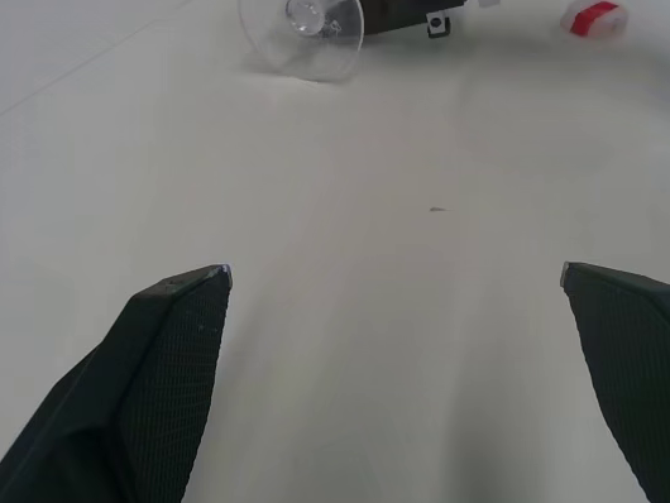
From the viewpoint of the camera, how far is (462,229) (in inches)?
8.39

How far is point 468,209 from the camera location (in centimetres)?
22.2

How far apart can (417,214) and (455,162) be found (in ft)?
0.145

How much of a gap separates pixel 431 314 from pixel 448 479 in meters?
0.057

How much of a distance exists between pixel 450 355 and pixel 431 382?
1.2cm

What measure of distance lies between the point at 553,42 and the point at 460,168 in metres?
0.152

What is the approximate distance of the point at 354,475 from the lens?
14.5 centimetres

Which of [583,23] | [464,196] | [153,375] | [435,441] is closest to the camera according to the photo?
[153,375]

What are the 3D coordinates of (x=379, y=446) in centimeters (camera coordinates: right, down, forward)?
(1.4, 6.0, 15.2)

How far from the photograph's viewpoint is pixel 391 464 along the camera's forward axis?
149mm

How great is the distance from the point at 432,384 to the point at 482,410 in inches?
0.69

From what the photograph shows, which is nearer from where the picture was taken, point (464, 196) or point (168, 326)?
point (168, 326)

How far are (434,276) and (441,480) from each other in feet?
0.250

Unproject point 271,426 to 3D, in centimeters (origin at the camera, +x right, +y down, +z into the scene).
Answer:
(-1.9, 5.3, 15.2)

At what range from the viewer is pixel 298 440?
0.493 feet

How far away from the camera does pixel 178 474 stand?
2.98 inches

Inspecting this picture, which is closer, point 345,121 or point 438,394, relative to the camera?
point 438,394

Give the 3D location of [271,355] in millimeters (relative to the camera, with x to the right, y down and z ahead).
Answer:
(-22, 35, 170)

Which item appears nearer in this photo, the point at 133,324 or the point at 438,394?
the point at 133,324

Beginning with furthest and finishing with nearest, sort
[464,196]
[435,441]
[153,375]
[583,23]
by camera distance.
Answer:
1. [583,23]
2. [464,196]
3. [435,441]
4. [153,375]

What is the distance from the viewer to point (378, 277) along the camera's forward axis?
0.639ft

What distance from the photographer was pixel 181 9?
1.128 ft

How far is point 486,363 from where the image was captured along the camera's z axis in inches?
6.59
